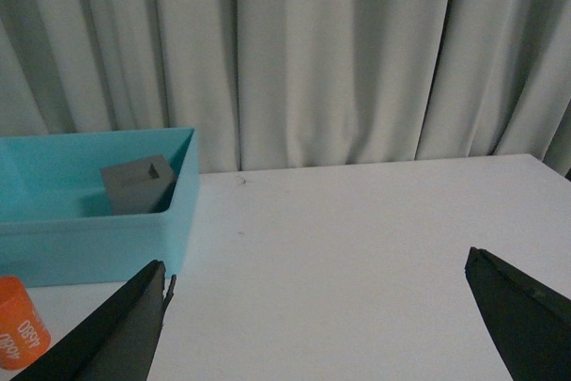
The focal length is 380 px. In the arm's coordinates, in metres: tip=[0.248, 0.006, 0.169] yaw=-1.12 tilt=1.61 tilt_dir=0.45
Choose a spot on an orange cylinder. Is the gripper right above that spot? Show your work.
Orange cylinder: at (6, 321)
Where the gripper would land: below the picture
Offset right in the picture ≈ -0.252 m
Offset up in the picture ≈ 0.156 m
Picture right, in the arm's axes = (cos(yaw), sin(yaw)) = (cos(-1.12), sin(-1.12)) = (0.436, -0.900)
Picture up, in the arm's axes = (-sin(yaw), cos(yaw)) = (0.900, 0.436)
Move = offset right × picture right + offset up × picture up = -0.252 × (0.436, -0.900) + 0.156 × (0.900, 0.436) = (0.031, 0.295) m
New position = tip + move = (0.248, 0.006) + (0.031, 0.295) = (0.279, 0.301) m
Distance to move = √(0.031² + 0.295²) = 0.297 m
Lined up (within 0.02 m)? 0.297 ≥ 0.02, so no
